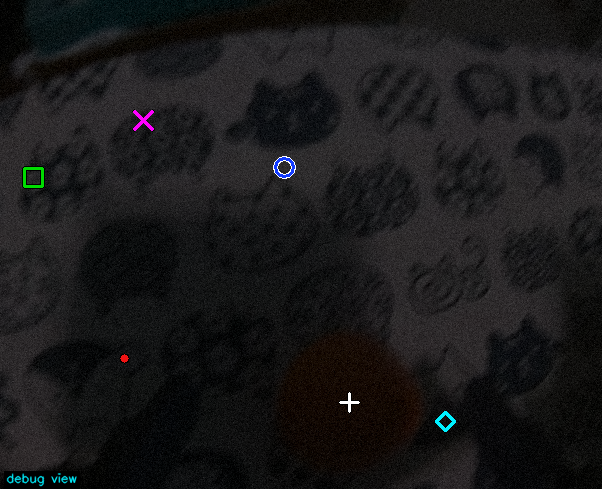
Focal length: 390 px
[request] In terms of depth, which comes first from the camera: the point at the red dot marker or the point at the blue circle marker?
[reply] The point at the red dot marker.
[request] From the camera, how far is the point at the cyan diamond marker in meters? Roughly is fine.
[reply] 0.13 metres.
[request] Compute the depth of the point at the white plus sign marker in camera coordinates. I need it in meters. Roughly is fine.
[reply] 0.10 metres.
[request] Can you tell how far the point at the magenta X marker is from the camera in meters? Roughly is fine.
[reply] 0.14 metres.
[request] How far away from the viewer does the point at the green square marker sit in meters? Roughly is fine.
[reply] 0.13 metres.
